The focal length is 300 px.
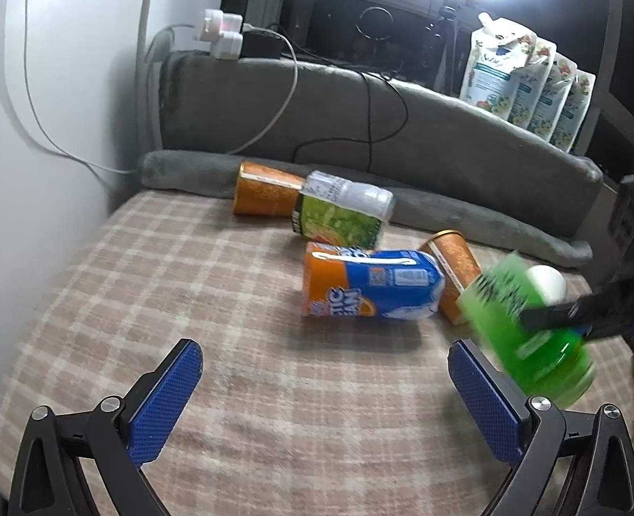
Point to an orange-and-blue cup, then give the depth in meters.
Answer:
(370,289), 0.234 meters

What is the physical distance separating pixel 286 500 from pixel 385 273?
18.7 cm

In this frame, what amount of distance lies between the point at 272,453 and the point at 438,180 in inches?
16.57

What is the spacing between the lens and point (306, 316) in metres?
0.262

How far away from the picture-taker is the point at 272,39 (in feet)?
1.083

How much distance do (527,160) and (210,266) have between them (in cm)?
49.5

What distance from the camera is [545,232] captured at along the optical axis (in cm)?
45.4

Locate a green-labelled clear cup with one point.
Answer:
(341, 215)

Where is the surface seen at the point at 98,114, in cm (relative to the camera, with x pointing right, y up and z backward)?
(-30.8, 19.9, -29.0)

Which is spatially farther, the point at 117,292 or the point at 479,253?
the point at 479,253

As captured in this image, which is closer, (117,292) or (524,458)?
(524,458)

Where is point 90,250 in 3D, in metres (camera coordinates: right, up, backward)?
(-0.266, 0.008, -0.271)

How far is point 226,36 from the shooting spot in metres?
0.299

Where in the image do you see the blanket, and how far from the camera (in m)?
[187,272], 0.275 m

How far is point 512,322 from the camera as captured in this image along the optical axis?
0.532 feet

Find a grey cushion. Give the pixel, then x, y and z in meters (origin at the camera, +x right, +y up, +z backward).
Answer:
(427, 139), at (0.160, 0.173, -0.383)

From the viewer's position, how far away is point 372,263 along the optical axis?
240 millimetres

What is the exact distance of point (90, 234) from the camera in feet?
1.116

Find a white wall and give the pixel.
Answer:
(20, 153)

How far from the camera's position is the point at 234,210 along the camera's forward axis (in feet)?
1.118

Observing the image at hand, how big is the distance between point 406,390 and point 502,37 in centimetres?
61.0

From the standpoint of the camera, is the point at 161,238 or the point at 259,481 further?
the point at 161,238
